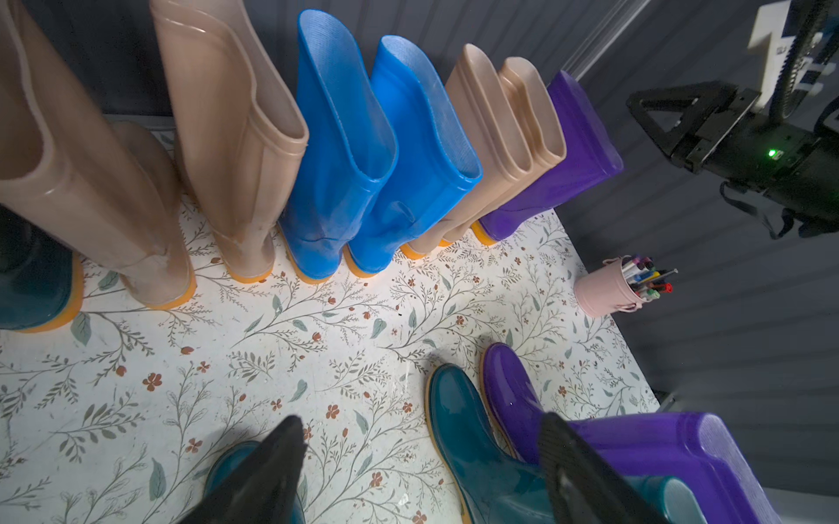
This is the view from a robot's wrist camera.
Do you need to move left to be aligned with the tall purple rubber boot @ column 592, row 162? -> no
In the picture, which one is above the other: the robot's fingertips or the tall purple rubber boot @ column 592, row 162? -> the tall purple rubber boot @ column 592, row 162
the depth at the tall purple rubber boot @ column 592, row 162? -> 39.6 cm
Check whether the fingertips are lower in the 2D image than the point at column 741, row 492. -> no
